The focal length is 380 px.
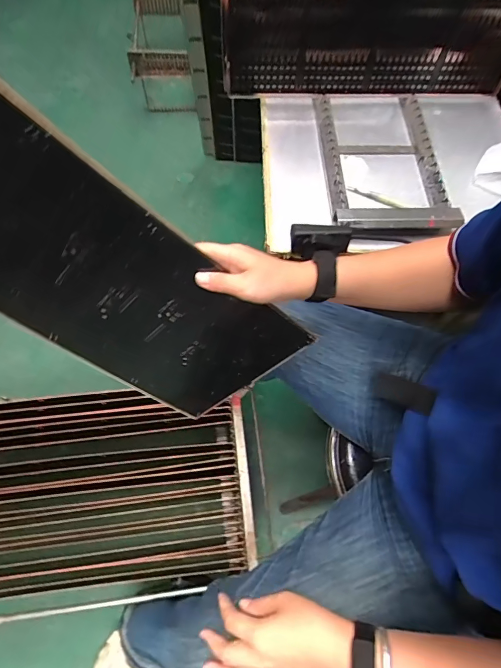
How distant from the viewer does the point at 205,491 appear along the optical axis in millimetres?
710

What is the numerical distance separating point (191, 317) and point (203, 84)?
2.969 ft

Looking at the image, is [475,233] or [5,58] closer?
[475,233]

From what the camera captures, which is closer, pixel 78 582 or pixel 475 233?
pixel 475 233

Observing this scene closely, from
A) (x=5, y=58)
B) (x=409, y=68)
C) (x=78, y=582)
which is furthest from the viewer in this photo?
(x=5, y=58)

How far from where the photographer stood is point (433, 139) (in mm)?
695

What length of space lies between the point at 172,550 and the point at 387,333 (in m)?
0.505

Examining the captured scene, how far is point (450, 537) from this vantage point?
13.70 inches

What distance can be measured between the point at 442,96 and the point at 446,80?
0.027 m

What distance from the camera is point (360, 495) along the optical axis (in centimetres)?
54.3

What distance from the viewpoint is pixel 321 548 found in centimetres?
49.5

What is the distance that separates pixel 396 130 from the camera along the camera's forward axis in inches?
28.40

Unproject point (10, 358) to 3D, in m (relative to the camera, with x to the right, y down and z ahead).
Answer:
(-0.660, 0.068, 1.055)

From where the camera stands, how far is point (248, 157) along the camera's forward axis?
1.485 m

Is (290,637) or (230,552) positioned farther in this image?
(230,552)

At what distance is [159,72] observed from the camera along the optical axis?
4.334ft

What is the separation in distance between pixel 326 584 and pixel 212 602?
0.149 meters

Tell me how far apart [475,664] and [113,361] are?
19.72 inches

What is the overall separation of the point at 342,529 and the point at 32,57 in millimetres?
1864

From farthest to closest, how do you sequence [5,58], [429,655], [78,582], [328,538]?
1. [5,58]
2. [78,582]
3. [328,538]
4. [429,655]

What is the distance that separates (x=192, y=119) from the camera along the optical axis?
137.1 centimetres

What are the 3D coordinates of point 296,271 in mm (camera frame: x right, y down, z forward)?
(50, -68, 419)

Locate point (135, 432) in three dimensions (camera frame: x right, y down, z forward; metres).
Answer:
(-0.224, 0.193, 0.750)
